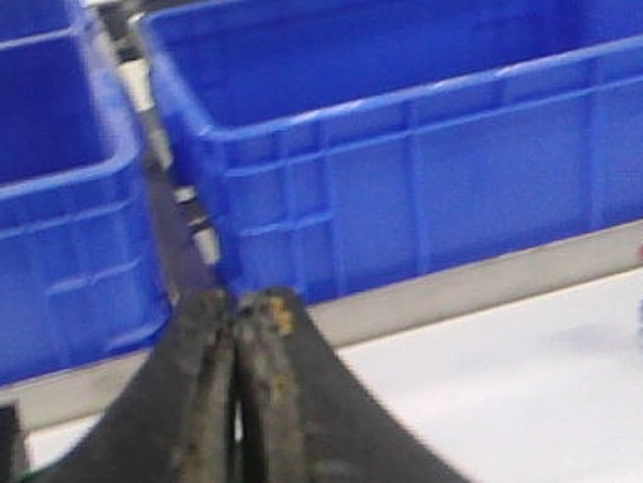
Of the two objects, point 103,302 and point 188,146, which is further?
point 188,146

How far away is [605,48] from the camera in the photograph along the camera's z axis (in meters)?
0.640

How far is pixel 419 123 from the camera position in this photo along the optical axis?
24.34 inches

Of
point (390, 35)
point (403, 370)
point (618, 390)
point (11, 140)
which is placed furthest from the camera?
point (390, 35)

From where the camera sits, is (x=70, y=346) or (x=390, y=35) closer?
(x=70, y=346)

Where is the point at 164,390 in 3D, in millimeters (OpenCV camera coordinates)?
(-16, 15, 95)

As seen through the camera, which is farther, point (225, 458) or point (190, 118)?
point (190, 118)

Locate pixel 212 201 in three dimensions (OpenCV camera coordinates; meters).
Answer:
(-0.078, -0.028, 0.641)

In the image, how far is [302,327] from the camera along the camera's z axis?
110mm

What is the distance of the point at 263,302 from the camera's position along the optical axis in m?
0.117

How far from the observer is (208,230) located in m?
0.768

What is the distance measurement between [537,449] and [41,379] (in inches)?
12.51

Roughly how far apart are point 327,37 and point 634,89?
32.7 cm

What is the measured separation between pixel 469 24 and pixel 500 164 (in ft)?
1.073

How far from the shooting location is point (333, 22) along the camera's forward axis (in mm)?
887

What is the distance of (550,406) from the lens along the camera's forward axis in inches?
22.76

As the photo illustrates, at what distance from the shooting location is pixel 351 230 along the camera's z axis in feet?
2.117

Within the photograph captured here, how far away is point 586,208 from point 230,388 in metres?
0.629

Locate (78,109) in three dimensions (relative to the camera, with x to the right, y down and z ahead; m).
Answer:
(-0.240, -0.130, 0.866)

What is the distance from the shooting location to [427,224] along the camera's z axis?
2.173 ft

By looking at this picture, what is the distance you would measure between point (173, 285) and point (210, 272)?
0.031 m

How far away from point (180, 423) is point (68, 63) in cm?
81.4

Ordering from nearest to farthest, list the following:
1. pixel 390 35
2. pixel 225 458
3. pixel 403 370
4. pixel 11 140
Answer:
pixel 225 458, pixel 403 370, pixel 11 140, pixel 390 35
